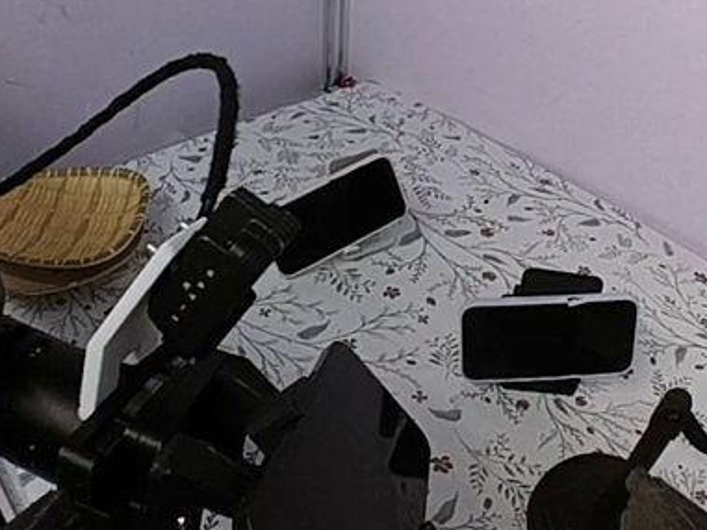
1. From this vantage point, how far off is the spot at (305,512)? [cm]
It's roughly 18.2 centimetres from the lens.
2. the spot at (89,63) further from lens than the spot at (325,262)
yes
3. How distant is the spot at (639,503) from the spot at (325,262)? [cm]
The distance is about 56.1 centimetres.
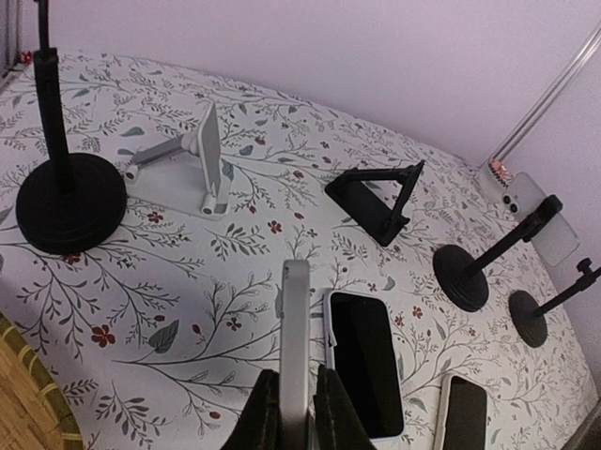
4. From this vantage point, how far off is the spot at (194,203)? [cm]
It's roughly 31.0 centimetres from the lens.
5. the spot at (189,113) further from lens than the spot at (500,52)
no
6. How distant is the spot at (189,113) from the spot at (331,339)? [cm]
The distance is about 34.3 centimetres.
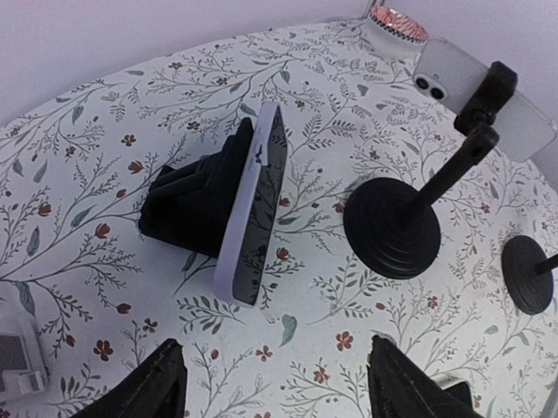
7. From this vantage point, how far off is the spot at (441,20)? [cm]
It's roughly 49.4 centimetres from the lens.
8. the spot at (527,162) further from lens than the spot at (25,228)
yes
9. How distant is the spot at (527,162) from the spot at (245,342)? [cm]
The distance is about 58.5 centimetres.
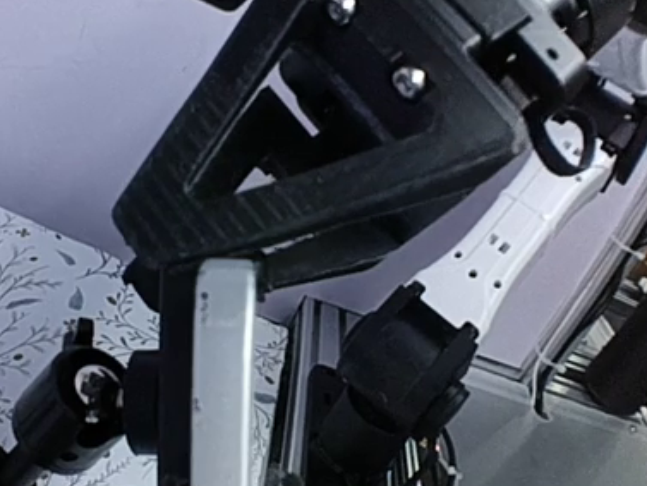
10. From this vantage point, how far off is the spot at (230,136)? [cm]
It's roughly 10.9 centimetres from the lens.
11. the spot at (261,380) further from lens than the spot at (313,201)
yes
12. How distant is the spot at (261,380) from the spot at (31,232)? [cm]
The distance is about 26.2 centimetres.
